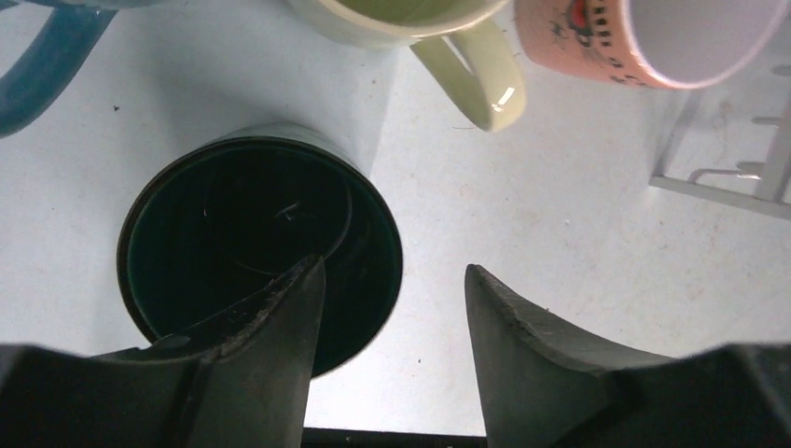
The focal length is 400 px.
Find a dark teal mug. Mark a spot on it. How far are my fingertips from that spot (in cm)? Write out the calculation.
Where the fingertips would meet: at (393, 273), depth ≈ 14.9 cm
Dark teal mug: at (233, 215), depth ≈ 20.1 cm
Forward = object depth - fingertip depth = 20.1 - 14.9 = 5.2 cm
Right of the fingertips ≈ -8.1 cm
Down from the fingertips ≈ -2.3 cm
Straight-line distance = √(forward² + right² + down²) = √(5.2² + (-8.1)² + (-2.3)²) = 9.9 cm
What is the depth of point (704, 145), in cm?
25.7
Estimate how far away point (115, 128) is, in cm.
18.1
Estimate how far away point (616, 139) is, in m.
0.241
